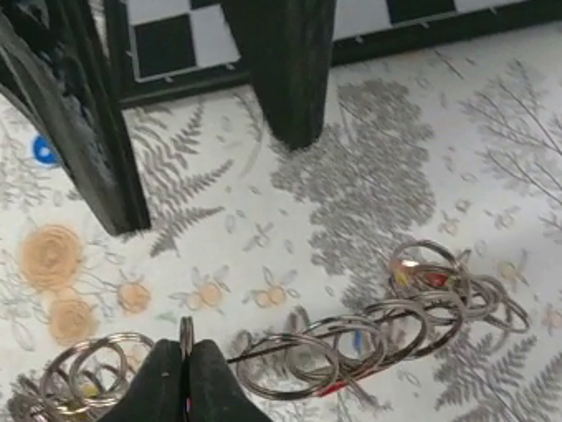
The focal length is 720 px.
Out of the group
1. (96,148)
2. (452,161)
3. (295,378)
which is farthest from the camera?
(452,161)

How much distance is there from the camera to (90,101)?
11.5 cm

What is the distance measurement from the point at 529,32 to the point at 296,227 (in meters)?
0.167

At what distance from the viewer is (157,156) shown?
41.9 centimetres

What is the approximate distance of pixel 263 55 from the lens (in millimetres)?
139

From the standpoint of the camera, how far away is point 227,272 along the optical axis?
1.306 ft

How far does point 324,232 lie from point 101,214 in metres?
0.269

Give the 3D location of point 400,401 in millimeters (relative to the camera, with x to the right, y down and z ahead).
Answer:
(61, 99, 374)

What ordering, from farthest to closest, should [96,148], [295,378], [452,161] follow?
[452,161], [295,378], [96,148]

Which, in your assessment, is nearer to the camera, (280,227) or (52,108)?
(52,108)

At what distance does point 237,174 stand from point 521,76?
163mm

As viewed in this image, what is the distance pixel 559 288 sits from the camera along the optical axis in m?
0.383

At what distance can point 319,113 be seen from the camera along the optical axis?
14.3 centimetres

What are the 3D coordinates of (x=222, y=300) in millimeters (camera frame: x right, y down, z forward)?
(-33, 50, 394)

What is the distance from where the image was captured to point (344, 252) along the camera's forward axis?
1.300 feet

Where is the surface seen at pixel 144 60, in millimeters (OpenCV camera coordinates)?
(-79, -86, 413)

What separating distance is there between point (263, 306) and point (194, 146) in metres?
0.103

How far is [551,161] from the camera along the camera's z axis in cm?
40.0

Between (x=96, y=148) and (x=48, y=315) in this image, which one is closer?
(x=96, y=148)

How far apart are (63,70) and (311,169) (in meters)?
0.303

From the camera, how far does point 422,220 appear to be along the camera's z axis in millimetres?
397

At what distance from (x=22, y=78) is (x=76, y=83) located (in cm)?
2.2
